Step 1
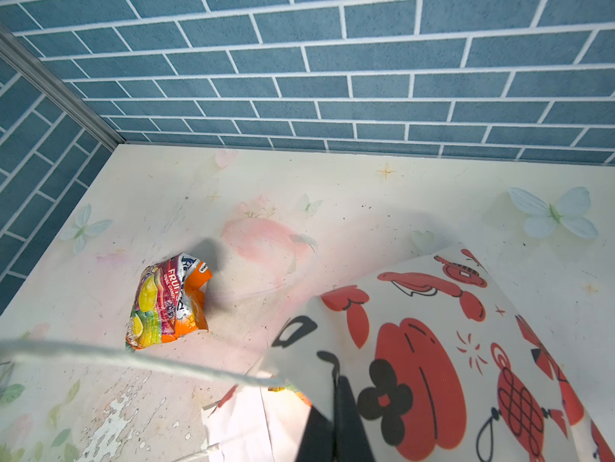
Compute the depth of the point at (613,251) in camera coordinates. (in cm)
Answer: 30.4
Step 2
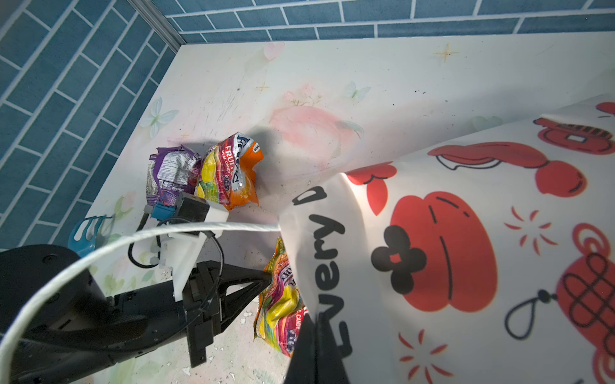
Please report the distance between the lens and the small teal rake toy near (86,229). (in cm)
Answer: 43.8
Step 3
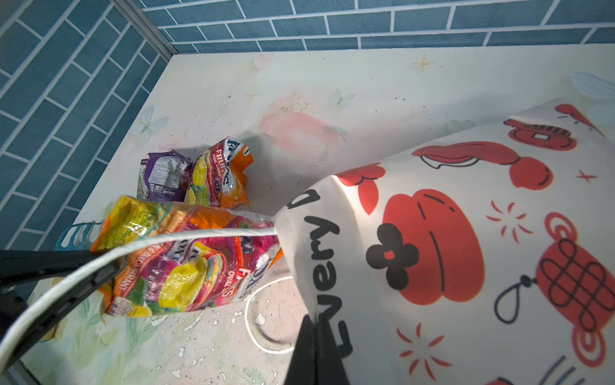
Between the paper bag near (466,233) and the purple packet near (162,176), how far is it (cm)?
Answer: 42.3
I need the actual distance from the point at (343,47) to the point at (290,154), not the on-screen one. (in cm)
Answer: 26.5
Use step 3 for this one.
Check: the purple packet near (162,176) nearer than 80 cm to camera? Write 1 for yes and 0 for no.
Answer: 1
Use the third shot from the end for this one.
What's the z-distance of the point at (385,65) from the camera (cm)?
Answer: 36.5
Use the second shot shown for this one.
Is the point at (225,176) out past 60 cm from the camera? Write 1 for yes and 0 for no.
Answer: 0
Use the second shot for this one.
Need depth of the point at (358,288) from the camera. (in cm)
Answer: 9.2
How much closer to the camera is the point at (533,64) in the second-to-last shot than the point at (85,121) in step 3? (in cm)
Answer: 21.8
